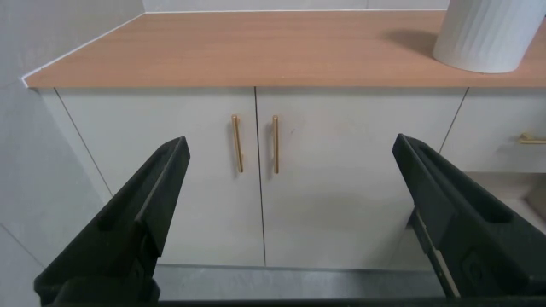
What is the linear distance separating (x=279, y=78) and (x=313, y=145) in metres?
0.17

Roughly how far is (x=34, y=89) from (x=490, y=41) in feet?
2.75

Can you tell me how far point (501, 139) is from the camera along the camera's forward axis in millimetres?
577

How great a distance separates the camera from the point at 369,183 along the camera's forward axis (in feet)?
2.18

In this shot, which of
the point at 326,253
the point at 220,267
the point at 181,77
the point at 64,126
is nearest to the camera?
the point at 181,77

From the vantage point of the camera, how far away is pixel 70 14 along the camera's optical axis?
620 millimetres

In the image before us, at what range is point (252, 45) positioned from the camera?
658mm

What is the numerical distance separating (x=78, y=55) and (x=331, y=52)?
0.57 m

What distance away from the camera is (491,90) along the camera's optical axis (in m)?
0.50

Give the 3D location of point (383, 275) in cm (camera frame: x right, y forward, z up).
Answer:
(40.8, 100.6, -43.3)

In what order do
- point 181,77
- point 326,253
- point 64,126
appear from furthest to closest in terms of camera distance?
point 326,253
point 64,126
point 181,77

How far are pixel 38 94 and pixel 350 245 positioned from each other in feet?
2.79

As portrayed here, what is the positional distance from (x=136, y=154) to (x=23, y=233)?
0.24 meters

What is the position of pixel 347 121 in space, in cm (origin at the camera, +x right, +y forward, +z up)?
(15.1, 55.5, 7.0)

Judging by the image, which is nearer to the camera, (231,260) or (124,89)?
(124,89)

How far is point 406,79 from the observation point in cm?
49.0

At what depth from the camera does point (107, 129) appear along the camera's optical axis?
0.58m

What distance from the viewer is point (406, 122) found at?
55.1 centimetres

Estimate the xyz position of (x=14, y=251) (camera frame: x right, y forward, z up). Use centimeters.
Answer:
(-46.6, 49.4, -17.1)

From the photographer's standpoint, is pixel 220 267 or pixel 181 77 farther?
pixel 220 267

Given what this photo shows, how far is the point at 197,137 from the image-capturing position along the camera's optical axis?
591mm

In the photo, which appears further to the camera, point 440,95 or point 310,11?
point 310,11

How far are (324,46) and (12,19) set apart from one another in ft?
1.99
